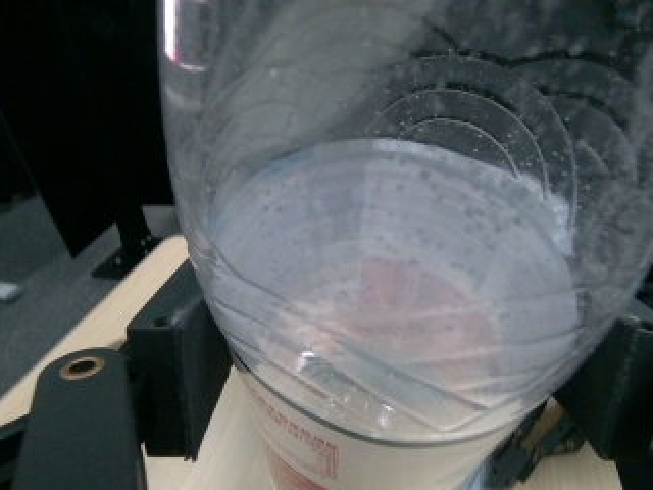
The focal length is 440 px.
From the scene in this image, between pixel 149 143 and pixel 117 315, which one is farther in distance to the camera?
pixel 149 143

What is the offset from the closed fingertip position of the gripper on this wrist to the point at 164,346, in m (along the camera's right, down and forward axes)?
(-0.039, 0.008, -0.042)

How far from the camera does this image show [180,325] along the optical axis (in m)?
0.07

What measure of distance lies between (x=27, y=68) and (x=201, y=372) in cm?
151.5

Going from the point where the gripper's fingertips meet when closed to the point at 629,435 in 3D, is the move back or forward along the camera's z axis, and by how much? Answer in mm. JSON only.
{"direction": "back", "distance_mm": 38}

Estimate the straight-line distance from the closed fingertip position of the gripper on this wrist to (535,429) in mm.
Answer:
316

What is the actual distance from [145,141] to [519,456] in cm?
146.4

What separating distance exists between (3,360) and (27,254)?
0.65 m

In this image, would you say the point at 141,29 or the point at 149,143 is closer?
the point at 141,29

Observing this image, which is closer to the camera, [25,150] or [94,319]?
[94,319]

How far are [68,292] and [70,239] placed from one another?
0.22 meters

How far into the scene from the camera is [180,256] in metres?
0.69

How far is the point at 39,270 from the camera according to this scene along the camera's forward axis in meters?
1.78

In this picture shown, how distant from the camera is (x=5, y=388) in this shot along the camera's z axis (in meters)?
1.29

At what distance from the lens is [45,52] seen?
127.2 cm

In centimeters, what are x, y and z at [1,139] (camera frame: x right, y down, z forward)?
(-156.7, -50.7, 216.3)

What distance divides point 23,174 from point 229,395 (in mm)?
2399

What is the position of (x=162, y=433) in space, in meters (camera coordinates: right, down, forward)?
(-0.028, 0.032, 0.075)

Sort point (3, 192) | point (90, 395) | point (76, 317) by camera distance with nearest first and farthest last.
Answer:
point (90, 395) → point (76, 317) → point (3, 192)

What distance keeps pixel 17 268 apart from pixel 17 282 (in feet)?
0.39

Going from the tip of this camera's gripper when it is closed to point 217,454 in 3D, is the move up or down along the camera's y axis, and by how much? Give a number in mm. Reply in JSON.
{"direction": "down", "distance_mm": 185}

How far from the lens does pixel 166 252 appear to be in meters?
0.70

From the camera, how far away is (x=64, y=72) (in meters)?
1.32

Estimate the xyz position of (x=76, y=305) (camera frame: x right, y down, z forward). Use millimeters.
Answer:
(-888, 214, 1593)

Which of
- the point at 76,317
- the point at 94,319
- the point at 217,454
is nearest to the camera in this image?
the point at 217,454

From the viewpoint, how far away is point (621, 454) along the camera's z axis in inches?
2.98

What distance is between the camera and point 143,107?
142.4 centimetres
